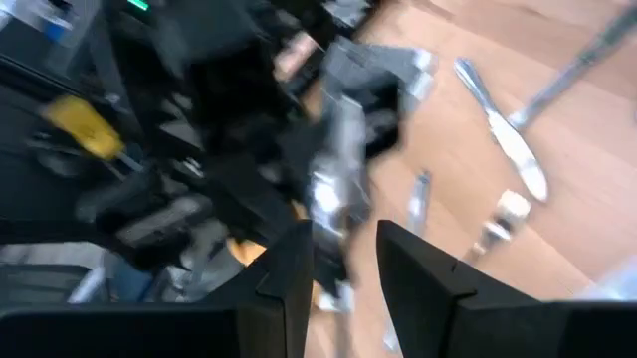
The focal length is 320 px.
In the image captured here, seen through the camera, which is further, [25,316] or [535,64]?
[535,64]

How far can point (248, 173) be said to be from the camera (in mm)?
163

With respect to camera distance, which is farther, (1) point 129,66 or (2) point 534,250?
(2) point 534,250

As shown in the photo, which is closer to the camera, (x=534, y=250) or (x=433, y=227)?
(x=534, y=250)

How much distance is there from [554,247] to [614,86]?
0.166 m

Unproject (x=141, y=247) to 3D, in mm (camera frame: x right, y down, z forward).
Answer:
(-96, 38, 175)

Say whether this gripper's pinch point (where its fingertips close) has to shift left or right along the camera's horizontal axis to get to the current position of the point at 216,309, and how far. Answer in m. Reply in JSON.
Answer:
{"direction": "left", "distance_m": 0.021}

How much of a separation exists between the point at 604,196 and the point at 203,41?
0.340 meters

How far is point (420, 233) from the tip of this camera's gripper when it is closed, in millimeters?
298

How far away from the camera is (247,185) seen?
16.0 cm

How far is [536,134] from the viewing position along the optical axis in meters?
0.335

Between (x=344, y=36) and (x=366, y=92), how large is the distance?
1.570 feet

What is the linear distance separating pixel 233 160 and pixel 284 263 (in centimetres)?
10.2

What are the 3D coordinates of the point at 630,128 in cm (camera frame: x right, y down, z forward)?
(27.9, -4.4, 28.5)

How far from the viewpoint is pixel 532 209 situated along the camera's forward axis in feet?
1.026

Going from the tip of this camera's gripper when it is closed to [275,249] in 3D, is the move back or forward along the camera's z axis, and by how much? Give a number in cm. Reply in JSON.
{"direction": "back", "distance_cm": 2.8}

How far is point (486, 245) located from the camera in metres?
0.329

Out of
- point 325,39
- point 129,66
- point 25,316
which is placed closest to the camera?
point 25,316

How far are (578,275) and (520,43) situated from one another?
272 millimetres

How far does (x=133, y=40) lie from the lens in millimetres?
187

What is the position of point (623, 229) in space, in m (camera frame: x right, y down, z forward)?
(0.252, 0.042, 0.264)

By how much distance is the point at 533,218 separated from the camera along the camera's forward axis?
0.309 meters

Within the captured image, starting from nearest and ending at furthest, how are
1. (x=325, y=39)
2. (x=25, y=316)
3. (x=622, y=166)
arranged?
(x=25, y=316)
(x=622, y=166)
(x=325, y=39)

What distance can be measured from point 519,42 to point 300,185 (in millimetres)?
381

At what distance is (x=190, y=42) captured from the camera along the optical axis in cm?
14.8

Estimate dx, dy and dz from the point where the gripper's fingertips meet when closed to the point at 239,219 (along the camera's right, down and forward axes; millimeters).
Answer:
(-51, 3, 59)

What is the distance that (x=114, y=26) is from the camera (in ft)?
0.589
